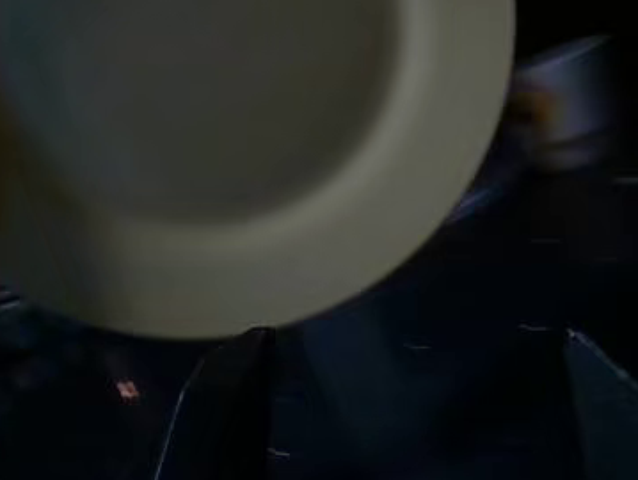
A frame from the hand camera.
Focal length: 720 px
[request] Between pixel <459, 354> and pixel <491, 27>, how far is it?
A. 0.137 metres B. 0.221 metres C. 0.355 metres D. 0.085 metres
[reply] A
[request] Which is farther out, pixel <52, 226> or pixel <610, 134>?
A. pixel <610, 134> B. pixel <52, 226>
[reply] A
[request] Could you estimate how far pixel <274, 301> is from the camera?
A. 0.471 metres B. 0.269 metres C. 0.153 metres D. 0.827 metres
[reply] B
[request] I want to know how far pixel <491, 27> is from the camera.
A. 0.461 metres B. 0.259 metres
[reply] B
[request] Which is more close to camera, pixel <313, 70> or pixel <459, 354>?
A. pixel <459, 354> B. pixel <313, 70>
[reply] B
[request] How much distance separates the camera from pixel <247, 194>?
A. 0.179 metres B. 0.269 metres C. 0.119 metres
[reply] B
